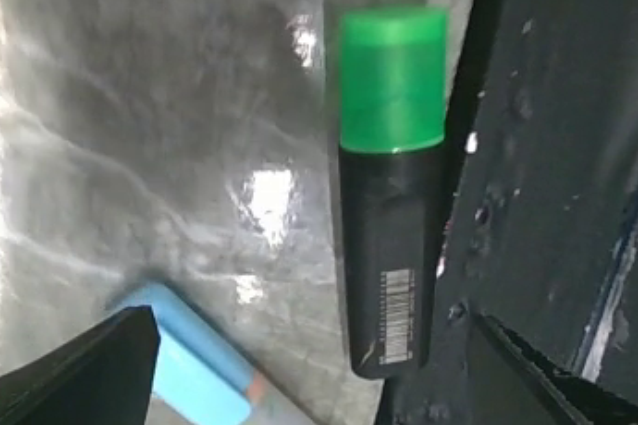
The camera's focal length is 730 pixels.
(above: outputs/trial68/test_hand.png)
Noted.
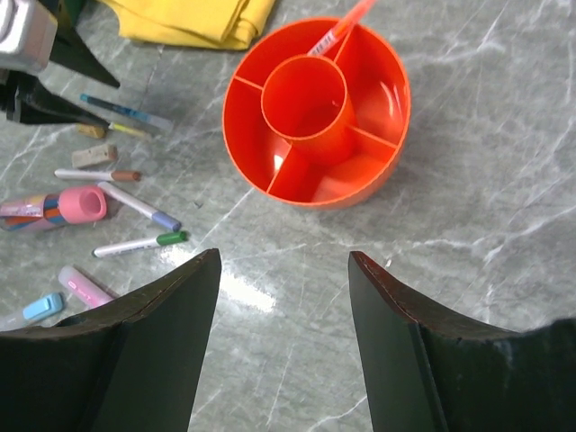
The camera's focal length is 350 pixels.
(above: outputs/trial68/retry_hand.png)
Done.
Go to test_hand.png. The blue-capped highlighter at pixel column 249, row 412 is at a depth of 20.1 centimeters.
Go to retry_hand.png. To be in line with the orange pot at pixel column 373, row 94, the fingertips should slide 7.8 centimeters right.
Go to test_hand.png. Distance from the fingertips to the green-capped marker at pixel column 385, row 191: 4.8 centimeters.
